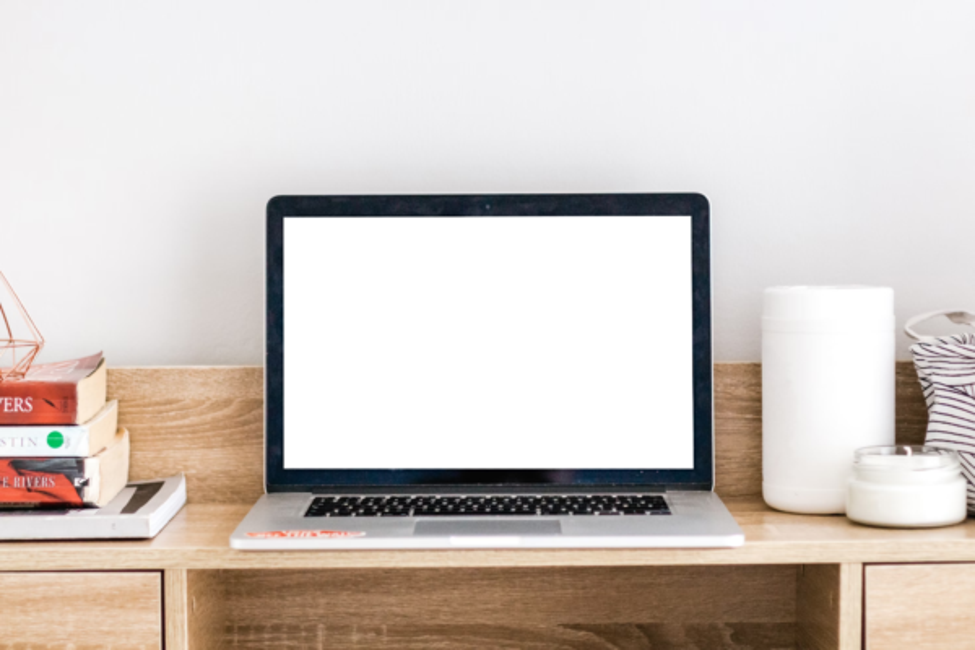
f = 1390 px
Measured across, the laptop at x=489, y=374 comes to 36.5 centimeters.
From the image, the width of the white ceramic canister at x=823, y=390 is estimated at 10.4 centimeters.
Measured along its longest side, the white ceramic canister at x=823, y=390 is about 18.1 centimeters.
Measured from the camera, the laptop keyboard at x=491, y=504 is 109.7 centimeters away.
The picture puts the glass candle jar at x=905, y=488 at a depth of 104.2 centimeters.
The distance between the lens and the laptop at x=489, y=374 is 114.5 centimeters.
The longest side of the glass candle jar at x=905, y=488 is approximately 8.7 centimeters.
